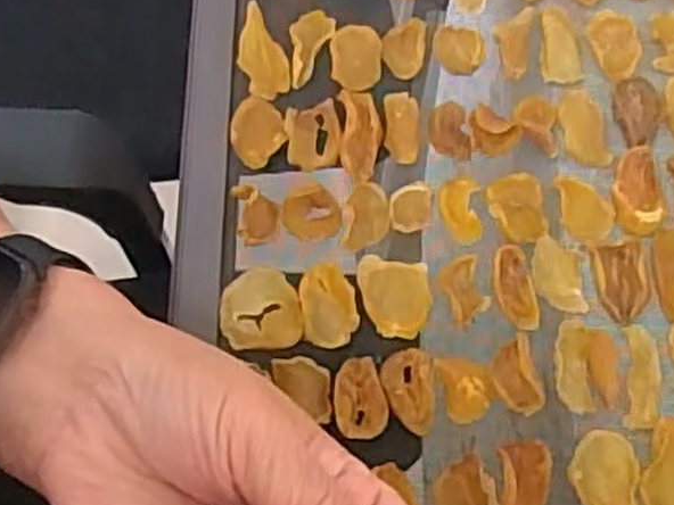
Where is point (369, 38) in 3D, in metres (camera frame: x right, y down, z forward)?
(0.014, -0.094, 0.386)

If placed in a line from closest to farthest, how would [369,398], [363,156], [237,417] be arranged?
1. [237,417]
2. [369,398]
3. [363,156]

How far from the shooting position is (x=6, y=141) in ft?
1.648

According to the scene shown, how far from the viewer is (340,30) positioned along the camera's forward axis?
386 millimetres

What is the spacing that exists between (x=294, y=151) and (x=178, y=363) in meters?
0.126

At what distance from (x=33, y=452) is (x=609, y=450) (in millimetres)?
193

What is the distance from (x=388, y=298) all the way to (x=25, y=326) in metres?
0.132

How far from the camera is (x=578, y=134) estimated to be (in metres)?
0.375

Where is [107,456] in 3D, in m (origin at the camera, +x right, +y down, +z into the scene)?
(-0.065, 0.057, 0.254)

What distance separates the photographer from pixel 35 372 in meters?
0.272

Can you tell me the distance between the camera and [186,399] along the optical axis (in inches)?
9.86

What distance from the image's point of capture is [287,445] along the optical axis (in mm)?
246

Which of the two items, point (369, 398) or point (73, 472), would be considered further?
point (369, 398)

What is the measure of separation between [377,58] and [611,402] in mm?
168

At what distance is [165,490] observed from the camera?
0.258 m

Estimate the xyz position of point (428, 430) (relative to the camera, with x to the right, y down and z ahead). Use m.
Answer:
(0.032, 0.062, 0.322)

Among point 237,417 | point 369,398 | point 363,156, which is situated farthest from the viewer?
point 363,156

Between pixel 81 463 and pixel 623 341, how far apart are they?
7.90 inches

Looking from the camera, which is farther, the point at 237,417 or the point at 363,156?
the point at 363,156

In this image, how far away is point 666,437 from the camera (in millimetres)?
325

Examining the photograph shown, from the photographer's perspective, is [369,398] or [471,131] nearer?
[369,398]

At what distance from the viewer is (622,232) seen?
35.7 cm

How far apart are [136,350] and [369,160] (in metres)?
0.139
